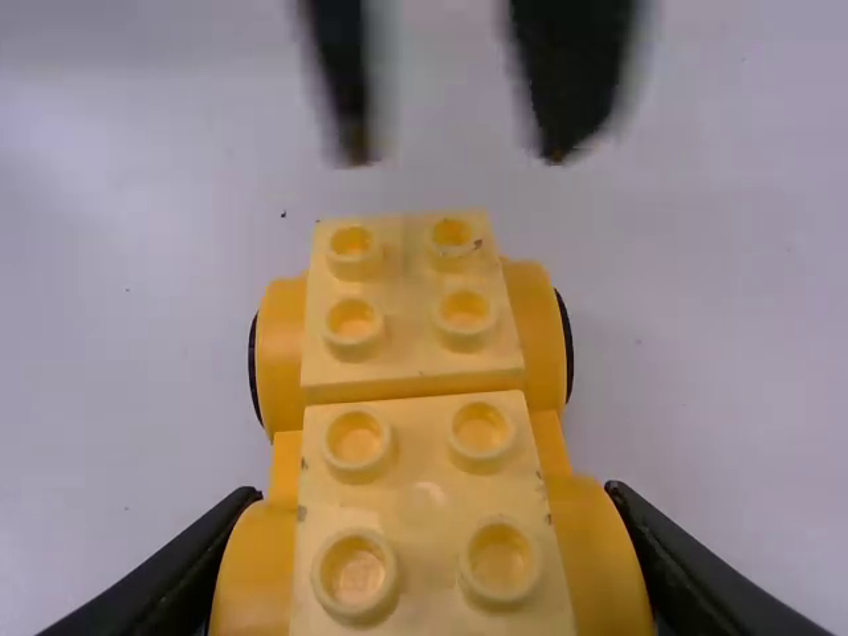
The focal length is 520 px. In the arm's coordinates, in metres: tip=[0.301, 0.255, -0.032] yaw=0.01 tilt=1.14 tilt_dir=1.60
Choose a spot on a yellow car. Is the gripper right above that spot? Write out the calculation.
Yellow car: at (420, 509)
Going straight down, the gripper lands at: (429, 514)
Offset right in the picture ≈ 0.000 m
Offset up in the picture ≈ -0.011 m
Picture right, in the arm's axes = (cos(yaw), sin(yaw)) = (cos(0.01), sin(0.01)) = (1.000, 0.010)
Picture up, in the arm's axes = (-sin(yaw), cos(yaw)) = (-0.010, 1.000)
Move = offset right * picture right + offset up * picture up = 0.000 * (1.000, 0.010) + (-0.011) * (-0.010, 1.000) = (0.000, -0.011) m
Goal = tip + move = (0.301, 0.255) + (0.000, -0.011) = (0.301, 0.244) m
Length of the move = sqrt(0.000^2 + (-0.011)^2) = 0.011 m
Lined up (within 0.02 m)? 0.011 < 0.02, so yes
